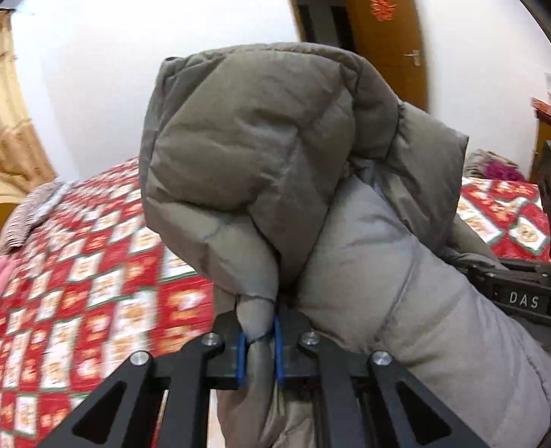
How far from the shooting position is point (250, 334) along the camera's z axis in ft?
0.266

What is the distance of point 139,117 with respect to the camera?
1640 mm

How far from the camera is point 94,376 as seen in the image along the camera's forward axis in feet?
0.613

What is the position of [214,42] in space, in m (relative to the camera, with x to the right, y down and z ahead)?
(-0.487, -1.566, 1.498)

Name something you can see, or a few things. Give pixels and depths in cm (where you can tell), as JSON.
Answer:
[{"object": "wooden door", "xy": [385, 40]}, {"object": "grey quilted puffer jacket", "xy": [267, 158], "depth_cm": 9.0}]

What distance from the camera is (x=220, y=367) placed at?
0.205 ft

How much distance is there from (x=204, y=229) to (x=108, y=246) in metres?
0.488

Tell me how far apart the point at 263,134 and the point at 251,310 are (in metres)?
0.069

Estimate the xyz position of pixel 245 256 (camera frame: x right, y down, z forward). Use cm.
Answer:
(-1.2, 1.3, 9.0)

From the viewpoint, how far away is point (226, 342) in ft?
0.243

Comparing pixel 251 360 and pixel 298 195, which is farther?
pixel 298 195

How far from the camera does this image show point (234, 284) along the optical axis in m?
0.087

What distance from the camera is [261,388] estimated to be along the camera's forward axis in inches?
2.80

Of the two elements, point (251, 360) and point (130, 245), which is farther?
point (130, 245)

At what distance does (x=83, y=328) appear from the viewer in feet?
0.832

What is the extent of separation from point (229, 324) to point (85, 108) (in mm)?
2382

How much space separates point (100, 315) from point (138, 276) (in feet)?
0.321

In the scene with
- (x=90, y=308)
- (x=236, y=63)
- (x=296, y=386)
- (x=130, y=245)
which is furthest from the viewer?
(x=130, y=245)
